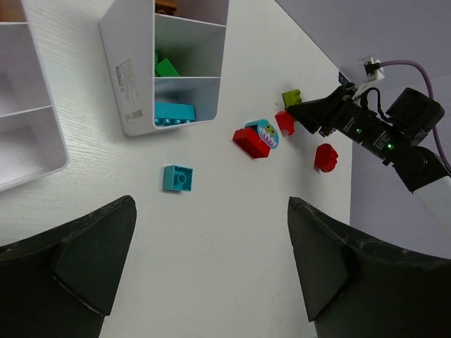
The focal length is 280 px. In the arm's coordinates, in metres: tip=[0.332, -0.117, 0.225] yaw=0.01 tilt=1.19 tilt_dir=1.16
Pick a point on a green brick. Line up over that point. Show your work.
Green brick: at (165, 70)
Spot straight below the gripper: (76, 203)
Offset right in the picture ≈ 0.073 m
Offset up in the picture ≈ 0.159 m
Picture right, in the arm's axes = (cos(yaw), sin(yaw)) = (cos(0.01), sin(0.01)) = (1.000, 0.010)
Picture up, in the arm's axes = (-sin(yaw), cos(yaw)) = (-0.010, 1.000)
Move = offset right × picture right + offset up × picture up = 0.073 × (1.000, 0.010) + 0.159 × (-0.010, 1.000) = (0.071, 0.160) m
Target = tip + move = (0.332, -0.117) + (0.071, 0.160) = (0.403, 0.043) m
Length of the move = √(0.071² + 0.160²) = 0.175 m
Lined up already (within 0.02 m)? 0.175 ≥ 0.02, so no
